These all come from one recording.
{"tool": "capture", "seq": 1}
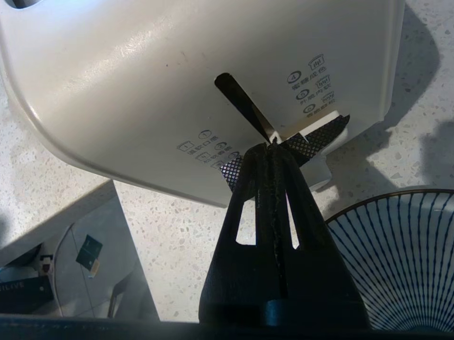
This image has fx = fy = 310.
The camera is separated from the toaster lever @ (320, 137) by 0.12 m.
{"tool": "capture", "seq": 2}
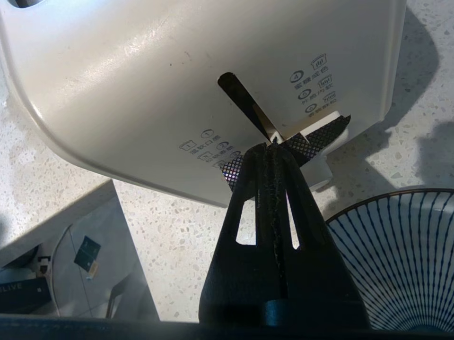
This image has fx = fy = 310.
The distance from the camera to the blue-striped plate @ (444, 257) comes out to 0.17 m.
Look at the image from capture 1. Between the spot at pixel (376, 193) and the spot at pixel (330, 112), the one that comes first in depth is the spot at pixel (330, 112).
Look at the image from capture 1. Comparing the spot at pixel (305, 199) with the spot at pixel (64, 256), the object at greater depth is the spot at pixel (64, 256).
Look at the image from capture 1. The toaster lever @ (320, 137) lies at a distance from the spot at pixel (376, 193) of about 0.11 m.
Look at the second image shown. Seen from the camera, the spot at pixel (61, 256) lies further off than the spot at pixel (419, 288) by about 1.23 m.
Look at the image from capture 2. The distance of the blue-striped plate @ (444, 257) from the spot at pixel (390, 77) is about 0.12 m.
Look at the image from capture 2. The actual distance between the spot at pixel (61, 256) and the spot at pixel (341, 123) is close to 1.58 m.
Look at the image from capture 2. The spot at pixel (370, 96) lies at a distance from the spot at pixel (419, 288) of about 0.13 m.
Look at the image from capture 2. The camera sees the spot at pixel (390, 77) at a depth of 0.12 m.
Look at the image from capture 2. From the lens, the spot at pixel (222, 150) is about 0.11 m away.
